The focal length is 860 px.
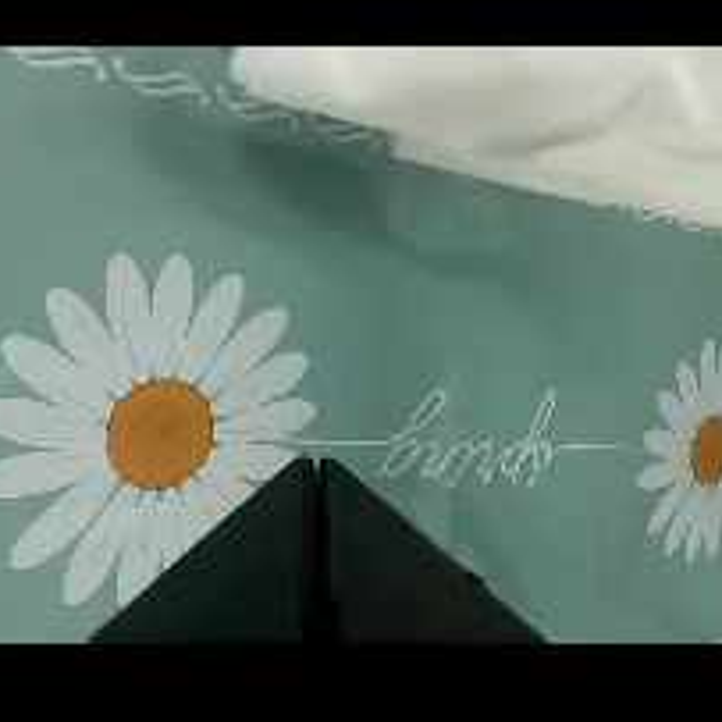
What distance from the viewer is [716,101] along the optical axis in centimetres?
41.8

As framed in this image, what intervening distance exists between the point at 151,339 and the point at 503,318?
0.154m

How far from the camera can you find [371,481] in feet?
1.093

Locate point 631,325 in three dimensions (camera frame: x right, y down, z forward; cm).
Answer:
(12.8, -1.7, 40.8)

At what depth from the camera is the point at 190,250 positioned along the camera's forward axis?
0.917 ft

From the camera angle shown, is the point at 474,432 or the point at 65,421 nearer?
the point at 65,421

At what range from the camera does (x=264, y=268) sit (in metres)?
0.296

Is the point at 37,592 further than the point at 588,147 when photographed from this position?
No

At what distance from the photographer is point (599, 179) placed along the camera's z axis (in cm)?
38.4

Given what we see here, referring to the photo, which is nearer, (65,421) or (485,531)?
(65,421)

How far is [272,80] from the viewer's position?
11.32 inches

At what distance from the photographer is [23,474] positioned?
258 mm

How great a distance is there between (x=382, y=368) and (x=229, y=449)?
0.228 ft

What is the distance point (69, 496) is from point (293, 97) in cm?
15.2

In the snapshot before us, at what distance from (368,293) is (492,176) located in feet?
0.248

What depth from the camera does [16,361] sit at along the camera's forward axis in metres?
0.253

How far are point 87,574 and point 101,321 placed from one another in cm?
8.2

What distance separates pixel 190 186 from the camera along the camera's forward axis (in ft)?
0.909

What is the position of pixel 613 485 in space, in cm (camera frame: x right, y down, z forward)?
(12.2, 6.0, 41.6)

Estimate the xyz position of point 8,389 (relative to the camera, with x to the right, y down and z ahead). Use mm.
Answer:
(-105, 9, 253)

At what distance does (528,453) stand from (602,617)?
0.348 ft
